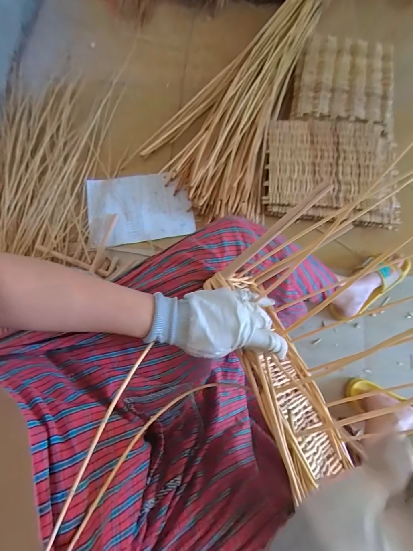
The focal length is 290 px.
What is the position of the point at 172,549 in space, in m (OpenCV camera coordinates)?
(-0.043, 0.341, 0.363)

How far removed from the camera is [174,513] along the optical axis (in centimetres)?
38.2

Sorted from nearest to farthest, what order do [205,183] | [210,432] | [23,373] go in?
[23,373]
[210,432]
[205,183]

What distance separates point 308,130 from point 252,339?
29.10 inches

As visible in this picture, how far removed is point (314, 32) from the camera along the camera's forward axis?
3.062ft

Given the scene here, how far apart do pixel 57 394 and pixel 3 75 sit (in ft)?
3.586

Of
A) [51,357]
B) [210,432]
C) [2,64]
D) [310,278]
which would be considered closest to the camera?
[51,357]

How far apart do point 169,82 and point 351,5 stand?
2.186 ft

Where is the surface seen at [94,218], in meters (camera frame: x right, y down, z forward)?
(-0.343, -0.176, 0.896)

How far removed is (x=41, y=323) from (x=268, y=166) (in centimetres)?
70.7

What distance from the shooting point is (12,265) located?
31.8 cm

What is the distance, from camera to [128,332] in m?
0.356

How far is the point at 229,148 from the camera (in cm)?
85.5

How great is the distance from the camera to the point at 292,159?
819mm

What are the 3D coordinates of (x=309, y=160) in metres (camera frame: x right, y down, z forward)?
(0.290, -0.324, 0.820)

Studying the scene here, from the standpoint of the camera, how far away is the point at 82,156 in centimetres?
90.0

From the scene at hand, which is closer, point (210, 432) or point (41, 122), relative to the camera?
point (210, 432)

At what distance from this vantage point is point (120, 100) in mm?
979

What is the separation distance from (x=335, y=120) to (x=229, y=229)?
2.065 ft

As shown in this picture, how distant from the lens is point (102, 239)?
0.846 metres

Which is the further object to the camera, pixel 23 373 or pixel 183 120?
pixel 183 120

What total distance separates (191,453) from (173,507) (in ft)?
0.277

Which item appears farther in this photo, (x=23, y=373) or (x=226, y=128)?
(x=226, y=128)
